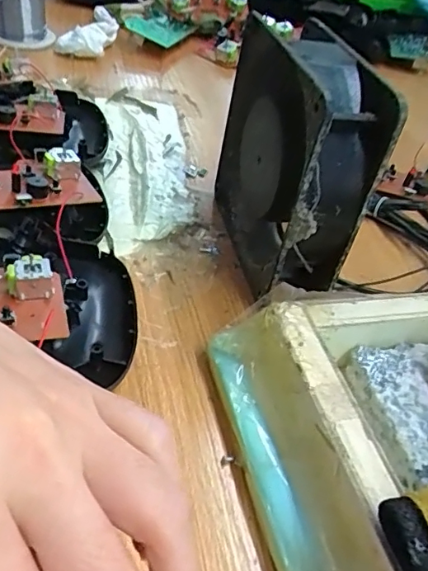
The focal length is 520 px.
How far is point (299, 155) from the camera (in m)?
0.267
